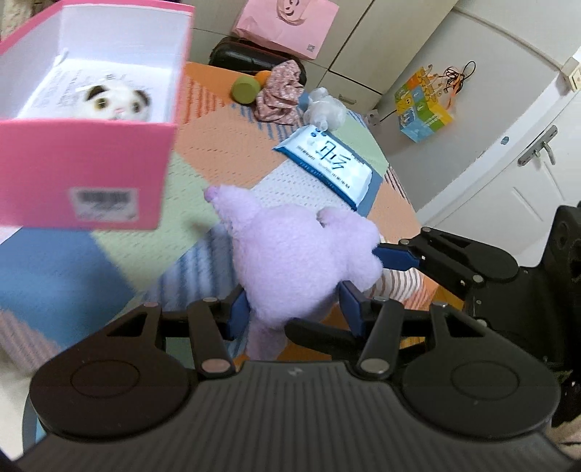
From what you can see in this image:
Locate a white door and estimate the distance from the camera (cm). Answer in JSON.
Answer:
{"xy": [515, 174], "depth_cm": 74.7}

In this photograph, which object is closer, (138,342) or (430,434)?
(430,434)

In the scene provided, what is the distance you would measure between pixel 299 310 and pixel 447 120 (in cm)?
97.3

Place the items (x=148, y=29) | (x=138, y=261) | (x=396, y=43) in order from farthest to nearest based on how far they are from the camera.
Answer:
(x=396, y=43)
(x=148, y=29)
(x=138, y=261)

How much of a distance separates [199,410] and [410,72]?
139.0 cm

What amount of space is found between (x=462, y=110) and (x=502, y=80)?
20.7 cm

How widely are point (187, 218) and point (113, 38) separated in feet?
0.959

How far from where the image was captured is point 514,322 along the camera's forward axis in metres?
0.104

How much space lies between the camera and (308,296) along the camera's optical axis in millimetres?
132

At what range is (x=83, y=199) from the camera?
13.7 cm

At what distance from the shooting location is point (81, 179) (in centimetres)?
12.3

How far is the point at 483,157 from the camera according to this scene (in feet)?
2.331

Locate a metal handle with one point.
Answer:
[539, 146]

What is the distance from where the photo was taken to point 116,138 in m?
0.111

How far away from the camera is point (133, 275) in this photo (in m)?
0.170

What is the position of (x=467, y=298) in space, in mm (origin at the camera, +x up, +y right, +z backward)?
(-44, 101, -130)

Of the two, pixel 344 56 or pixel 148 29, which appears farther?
pixel 344 56

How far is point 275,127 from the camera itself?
1.154 feet

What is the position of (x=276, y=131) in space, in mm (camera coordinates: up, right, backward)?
(124, -22, -347)
